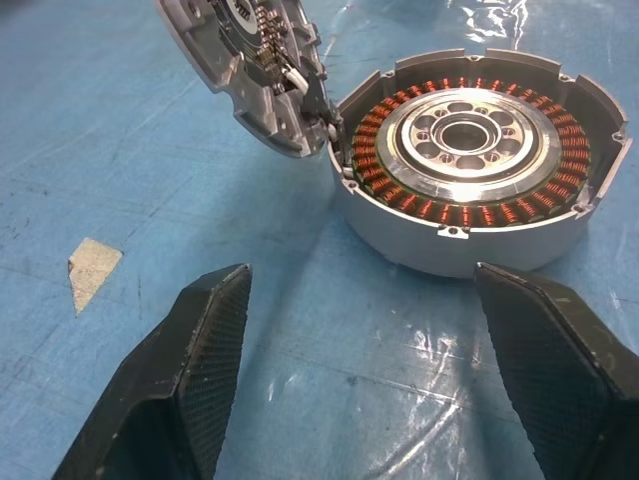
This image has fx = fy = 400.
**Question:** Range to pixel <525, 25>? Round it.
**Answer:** 23 cm, roughly.

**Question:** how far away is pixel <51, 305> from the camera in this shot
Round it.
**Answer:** Close to 15 cm.

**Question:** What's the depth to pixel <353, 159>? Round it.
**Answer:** I'd estimate 14 cm.

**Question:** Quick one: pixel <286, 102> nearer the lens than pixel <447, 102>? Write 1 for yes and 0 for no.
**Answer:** 1

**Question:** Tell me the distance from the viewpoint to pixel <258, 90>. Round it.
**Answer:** Depth: 10 cm.

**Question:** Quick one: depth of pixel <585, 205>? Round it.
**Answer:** Approximately 11 cm.

